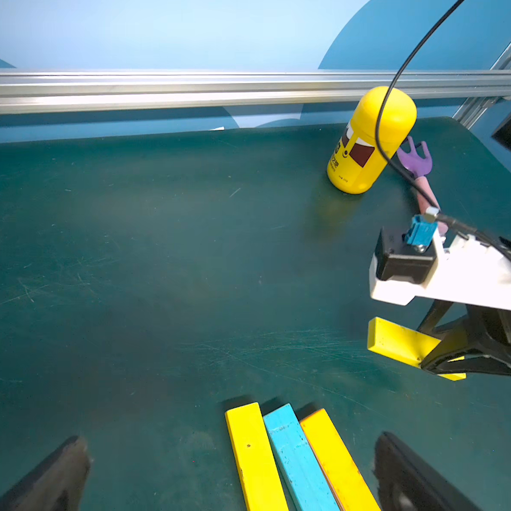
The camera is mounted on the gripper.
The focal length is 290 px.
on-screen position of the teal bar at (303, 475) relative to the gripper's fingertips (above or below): below
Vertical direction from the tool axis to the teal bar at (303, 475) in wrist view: down
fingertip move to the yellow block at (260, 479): 23 mm right, 153 mm down and 70 mm forward
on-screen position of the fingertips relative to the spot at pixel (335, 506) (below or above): above
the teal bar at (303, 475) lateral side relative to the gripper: right
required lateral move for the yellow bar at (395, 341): right
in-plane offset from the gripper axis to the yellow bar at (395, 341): 145 mm right and 82 mm down
